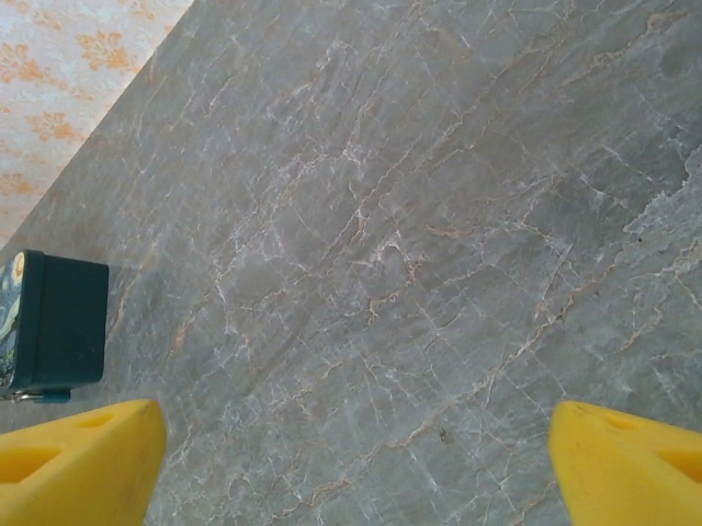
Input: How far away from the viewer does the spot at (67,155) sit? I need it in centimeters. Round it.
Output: 59 cm
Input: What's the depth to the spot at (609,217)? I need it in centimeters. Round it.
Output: 18 cm
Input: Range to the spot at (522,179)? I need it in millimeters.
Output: 204 mm
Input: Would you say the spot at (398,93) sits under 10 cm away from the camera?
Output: no
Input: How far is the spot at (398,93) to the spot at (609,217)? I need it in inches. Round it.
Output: 6 in
